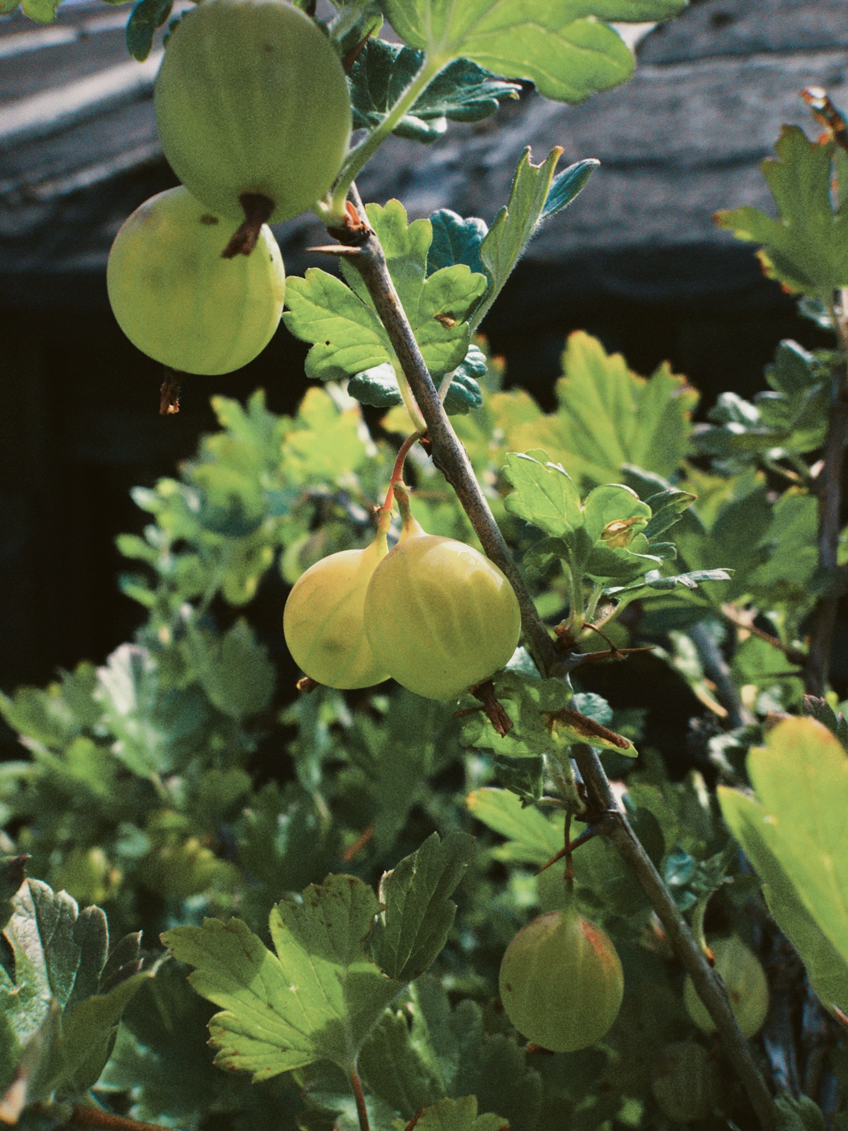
Question: Hey, how wide's the gooseberry located at <192, 288>? Say it as you would aloud.
Answer: Two centimetres

Question: What's the distance from my viewpoint to the green leaf located at <291, 982>? Say it as you would aloud.
Answer: Thirteen centimetres

